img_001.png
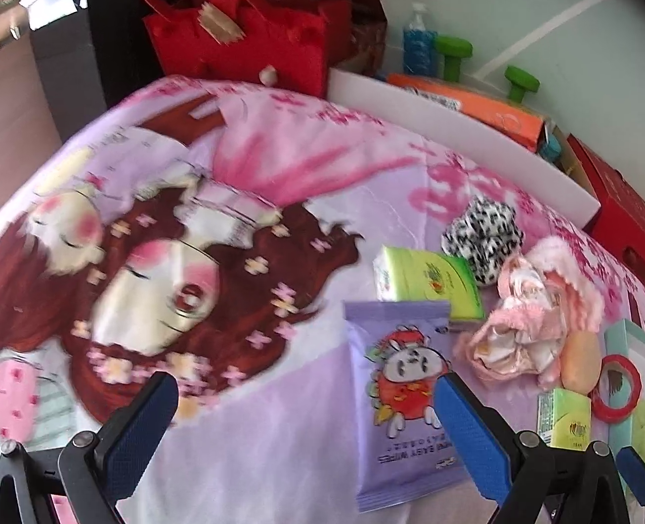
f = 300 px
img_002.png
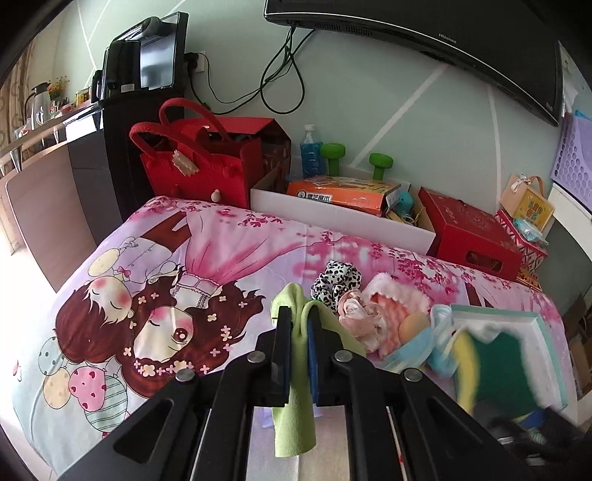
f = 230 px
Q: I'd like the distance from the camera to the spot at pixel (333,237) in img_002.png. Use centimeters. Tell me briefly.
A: That's 41.4 centimetres.
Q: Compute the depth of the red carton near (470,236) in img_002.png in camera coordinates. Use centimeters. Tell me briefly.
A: It's about 42.8 centimetres away.
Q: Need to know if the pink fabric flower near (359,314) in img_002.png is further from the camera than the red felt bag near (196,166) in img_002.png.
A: no
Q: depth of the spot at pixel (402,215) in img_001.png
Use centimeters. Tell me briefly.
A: Depth: 22.6 centimetres.
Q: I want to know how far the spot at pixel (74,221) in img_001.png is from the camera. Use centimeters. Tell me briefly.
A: 16.8 centimetres, roughly.
